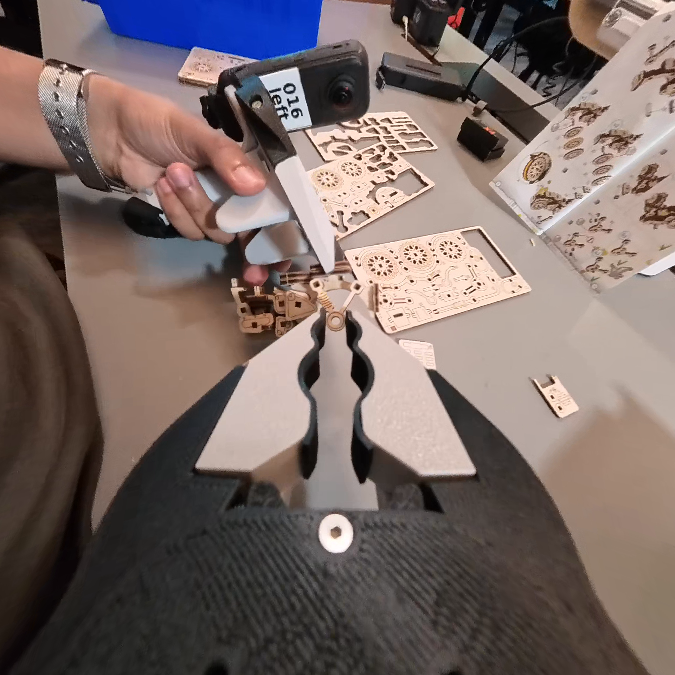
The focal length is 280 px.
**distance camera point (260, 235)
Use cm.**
about 20.2 centimeters

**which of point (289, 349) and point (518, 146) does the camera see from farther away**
point (518, 146)

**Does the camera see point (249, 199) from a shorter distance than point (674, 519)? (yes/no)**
yes

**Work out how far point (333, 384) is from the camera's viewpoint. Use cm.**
about 20.0 centimeters

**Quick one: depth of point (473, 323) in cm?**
about 24.7 centimeters

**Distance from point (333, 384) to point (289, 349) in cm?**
about 10.2 centimeters

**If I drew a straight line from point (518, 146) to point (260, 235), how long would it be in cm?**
about 44.1 centimeters

